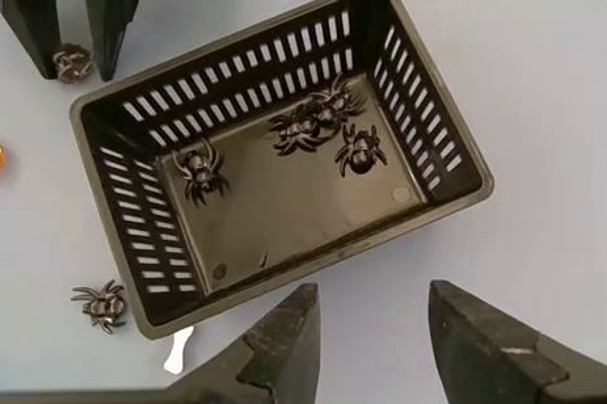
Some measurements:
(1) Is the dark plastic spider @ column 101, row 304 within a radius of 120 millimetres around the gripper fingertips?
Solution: No.
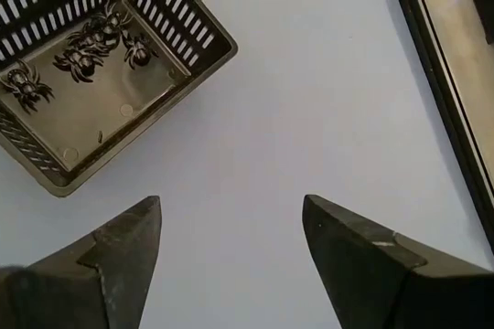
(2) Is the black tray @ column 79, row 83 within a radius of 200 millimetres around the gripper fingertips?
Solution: Yes.
